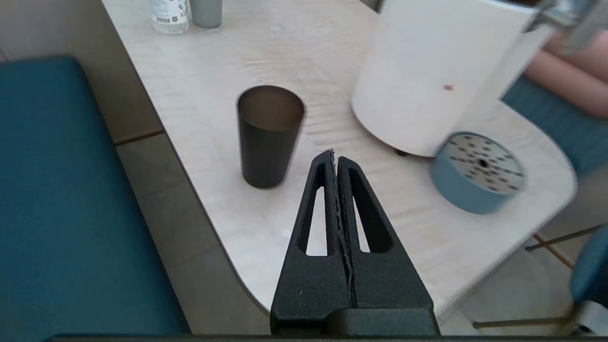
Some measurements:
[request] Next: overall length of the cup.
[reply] around 0.133m
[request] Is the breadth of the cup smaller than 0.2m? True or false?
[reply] true
